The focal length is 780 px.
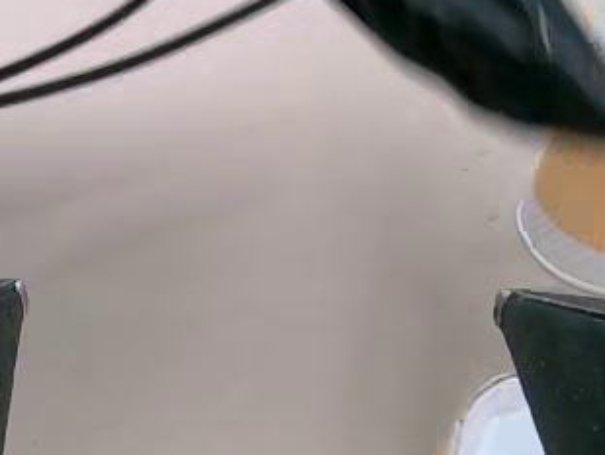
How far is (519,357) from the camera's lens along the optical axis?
0.103 metres

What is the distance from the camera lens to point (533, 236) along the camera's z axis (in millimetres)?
321

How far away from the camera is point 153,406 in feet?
0.848

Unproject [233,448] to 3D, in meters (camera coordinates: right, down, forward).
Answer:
(-0.022, 0.072, 0.249)

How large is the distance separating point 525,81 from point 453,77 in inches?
0.72

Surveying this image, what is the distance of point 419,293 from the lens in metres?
0.301

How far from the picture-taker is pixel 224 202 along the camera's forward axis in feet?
1.097

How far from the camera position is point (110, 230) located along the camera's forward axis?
0.319 m

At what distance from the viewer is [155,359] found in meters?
0.273

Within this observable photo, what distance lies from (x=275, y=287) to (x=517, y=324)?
0.200 meters

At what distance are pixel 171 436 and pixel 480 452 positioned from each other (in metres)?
0.127

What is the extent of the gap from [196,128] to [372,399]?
0.166 metres

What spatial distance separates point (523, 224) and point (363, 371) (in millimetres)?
103

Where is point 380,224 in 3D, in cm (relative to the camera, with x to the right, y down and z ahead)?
(3.2, -0.1, 32.7)

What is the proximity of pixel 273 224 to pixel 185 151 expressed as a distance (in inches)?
2.48

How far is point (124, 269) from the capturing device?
0.996 feet

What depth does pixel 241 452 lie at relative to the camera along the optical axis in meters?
0.248

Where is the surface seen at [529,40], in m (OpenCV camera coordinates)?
(0.036, -0.030, 0.131)
